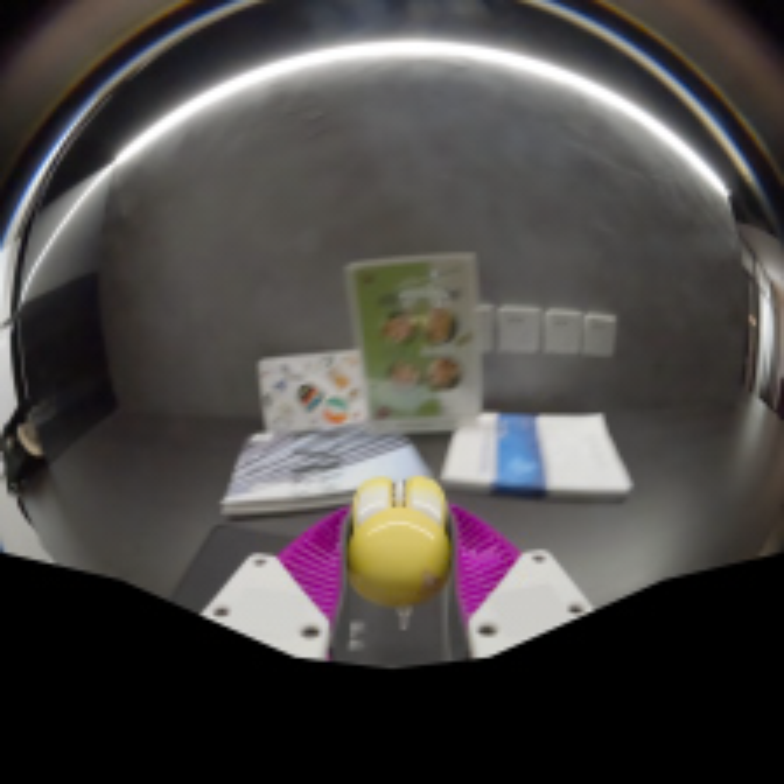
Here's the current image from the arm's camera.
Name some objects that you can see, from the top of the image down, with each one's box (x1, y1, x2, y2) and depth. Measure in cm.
- green picture book: [346, 256, 483, 430]; 50.5 cm
- white wall socket: [497, 304, 542, 354]; 56.5 cm
- white wall socket: [476, 304, 497, 354]; 56.2 cm
- white wall socket: [546, 308, 584, 354]; 55.9 cm
- white wall socket: [584, 312, 616, 357]; 54.8 cm
- white patterned card: [259, 350, 368, 434]; 59.9 cm
- white book with blue band: [441, 413, 634, 497]; 46.2 cm
- striped book: [220, 427, 430, 518]; 45.8 cm

